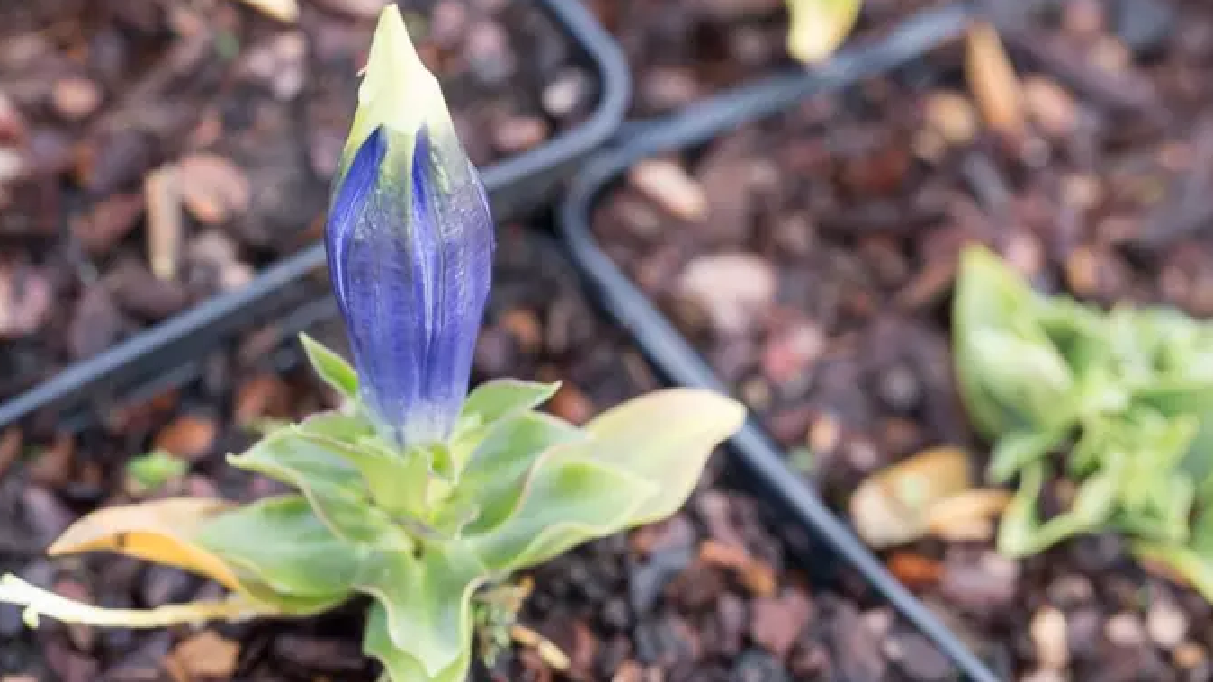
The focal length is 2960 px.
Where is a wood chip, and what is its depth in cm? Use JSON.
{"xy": [162, 222], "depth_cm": 35.5}
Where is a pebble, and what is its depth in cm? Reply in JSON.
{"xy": [729, 288], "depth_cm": 37.0}
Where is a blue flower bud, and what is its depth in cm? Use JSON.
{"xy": [409, 245], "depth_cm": 27.9}
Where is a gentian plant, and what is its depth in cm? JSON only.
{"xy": [391, 441], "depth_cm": 30.1}
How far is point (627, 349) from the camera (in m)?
0.356
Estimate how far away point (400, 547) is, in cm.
30.8
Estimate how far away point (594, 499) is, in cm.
31.0
